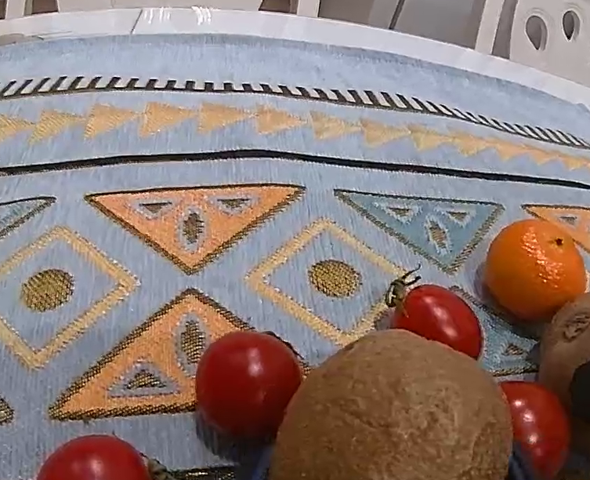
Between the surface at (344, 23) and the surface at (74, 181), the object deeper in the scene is the surface at (344, 23).
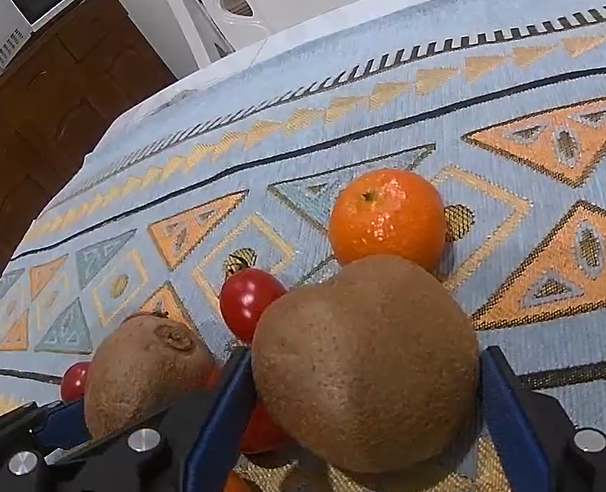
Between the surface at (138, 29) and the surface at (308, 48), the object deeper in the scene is the surface at (138, 29).
